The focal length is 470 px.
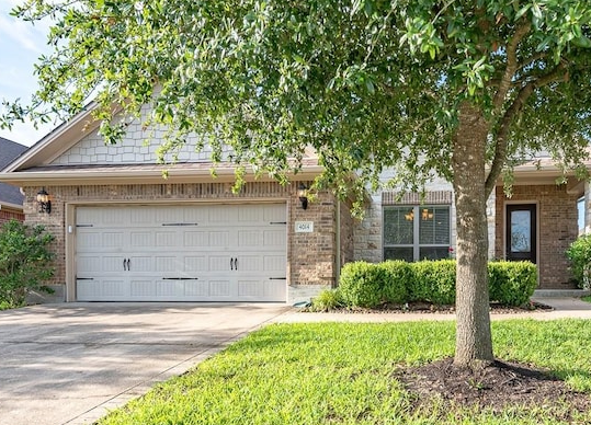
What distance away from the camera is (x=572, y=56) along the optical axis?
390 cm

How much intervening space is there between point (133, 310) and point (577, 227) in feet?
36.4

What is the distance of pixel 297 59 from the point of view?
10.2 ft

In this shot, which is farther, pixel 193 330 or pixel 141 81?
pixel 193 330

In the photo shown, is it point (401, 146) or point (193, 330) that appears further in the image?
point (193, 330)

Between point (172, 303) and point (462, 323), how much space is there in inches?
304

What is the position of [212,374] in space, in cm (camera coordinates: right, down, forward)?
(-82, 159, 470)

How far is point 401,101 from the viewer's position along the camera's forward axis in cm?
457

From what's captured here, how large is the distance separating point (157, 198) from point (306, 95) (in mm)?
7807

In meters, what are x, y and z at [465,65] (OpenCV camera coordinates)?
(0.92, -0.80, 2.53)

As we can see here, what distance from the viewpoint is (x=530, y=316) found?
788 cm

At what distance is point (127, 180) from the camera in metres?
10.5

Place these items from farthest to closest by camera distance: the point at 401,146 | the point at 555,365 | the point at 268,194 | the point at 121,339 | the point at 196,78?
the point at 268,194
the point at 121,339
the point at 401,146
the point at 555,365
the point at 196,78

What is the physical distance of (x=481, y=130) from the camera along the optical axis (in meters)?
4.31

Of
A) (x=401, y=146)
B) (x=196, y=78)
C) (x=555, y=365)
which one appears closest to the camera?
(x=196, y=78)

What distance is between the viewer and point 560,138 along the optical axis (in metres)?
5.96

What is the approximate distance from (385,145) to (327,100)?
1.45m

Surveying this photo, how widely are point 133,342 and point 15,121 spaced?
3426mm

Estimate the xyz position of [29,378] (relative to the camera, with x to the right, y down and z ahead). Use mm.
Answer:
(-2747, 1710, 4944)

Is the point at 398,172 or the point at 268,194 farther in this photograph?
the point at 268,194

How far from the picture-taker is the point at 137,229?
10899 millimetres

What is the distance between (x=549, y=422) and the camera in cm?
336

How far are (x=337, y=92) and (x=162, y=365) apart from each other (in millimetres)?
3531
